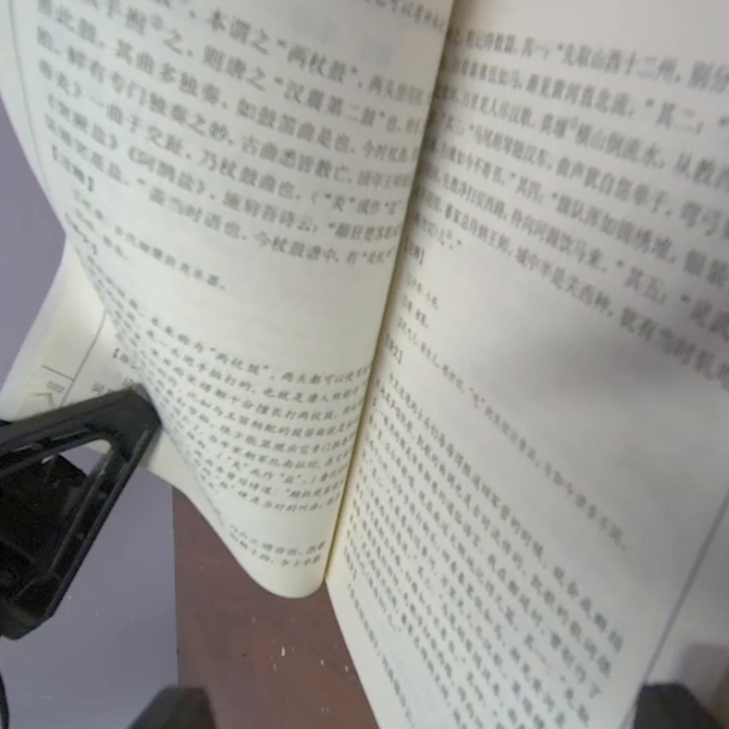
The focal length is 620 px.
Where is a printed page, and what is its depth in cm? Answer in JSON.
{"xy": [211, 6], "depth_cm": 11.0}
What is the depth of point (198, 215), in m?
0.13
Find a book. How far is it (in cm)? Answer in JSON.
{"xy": [532, 241], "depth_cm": 12.7}
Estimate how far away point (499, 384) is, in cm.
13.9
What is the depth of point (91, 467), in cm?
23.7
